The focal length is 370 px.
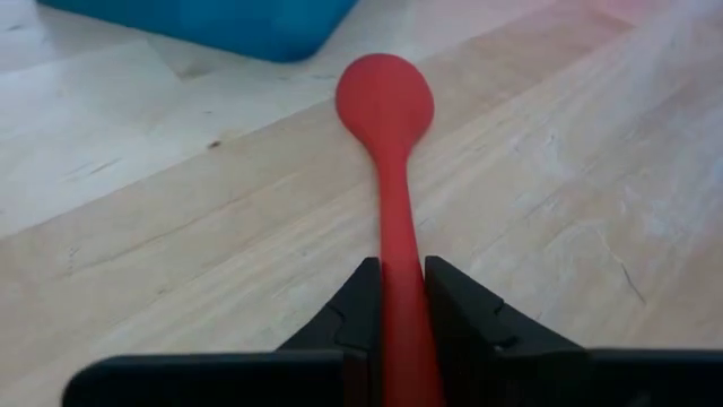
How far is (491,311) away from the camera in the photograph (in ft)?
0.232

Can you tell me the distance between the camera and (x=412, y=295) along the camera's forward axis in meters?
0.088

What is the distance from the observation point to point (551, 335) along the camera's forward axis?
0.061 m

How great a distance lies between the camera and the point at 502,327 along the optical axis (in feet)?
0.212

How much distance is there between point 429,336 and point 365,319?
0.069 ft

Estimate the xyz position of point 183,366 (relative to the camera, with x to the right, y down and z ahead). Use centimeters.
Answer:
(-1.8, 1.6, 3.6)

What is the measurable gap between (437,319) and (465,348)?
16mm

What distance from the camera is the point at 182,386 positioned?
3.6 centimetres

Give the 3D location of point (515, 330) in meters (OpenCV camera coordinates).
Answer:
(0.027, 0.022, 0.064)

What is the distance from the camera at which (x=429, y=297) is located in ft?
0.300

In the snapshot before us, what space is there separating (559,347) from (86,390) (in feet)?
0.208

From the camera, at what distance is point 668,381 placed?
0.116 ft

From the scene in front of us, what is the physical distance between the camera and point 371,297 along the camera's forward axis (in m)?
0.078

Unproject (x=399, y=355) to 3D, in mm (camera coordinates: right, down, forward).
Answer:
(8, 32, 79)

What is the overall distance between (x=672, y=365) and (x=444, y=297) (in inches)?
1.89

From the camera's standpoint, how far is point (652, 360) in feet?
0.115
